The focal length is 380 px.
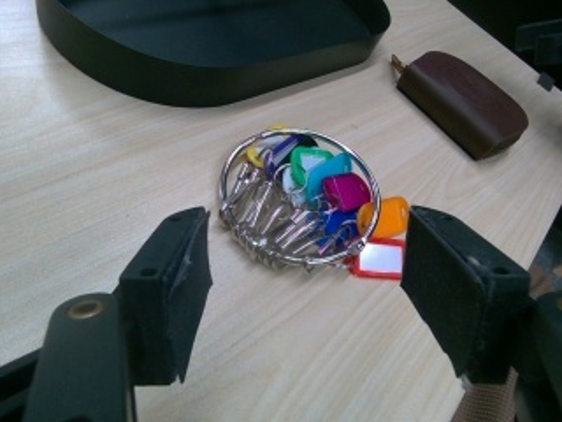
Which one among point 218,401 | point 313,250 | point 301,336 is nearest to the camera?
point 218,401

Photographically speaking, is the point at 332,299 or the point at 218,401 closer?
the point at 218,401

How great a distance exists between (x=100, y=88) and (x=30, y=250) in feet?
0.332

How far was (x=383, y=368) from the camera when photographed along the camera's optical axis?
17.8 cm

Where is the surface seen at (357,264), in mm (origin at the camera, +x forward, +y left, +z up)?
(203, -40, -28)

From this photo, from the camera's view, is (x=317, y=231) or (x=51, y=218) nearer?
(x=51, y=218)

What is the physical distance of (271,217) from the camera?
0.622ft

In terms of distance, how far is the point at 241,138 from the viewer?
0.226 meters

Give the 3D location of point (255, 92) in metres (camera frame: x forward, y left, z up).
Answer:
(0.247, 0.017, 0.077)

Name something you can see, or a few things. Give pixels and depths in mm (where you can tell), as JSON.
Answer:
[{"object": "black oval metal tray", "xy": [162, 83], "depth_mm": 204}, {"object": "key ring", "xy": [302, 199]}]

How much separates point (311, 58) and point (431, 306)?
21.7cm

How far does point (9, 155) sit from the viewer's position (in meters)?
0.164

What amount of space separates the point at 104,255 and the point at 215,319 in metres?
0.053

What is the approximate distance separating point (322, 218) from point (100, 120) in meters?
0.125

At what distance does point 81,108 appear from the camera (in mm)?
192

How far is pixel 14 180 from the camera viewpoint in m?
0.159

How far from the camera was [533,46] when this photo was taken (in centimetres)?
38.4

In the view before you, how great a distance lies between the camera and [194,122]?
218 millimetres
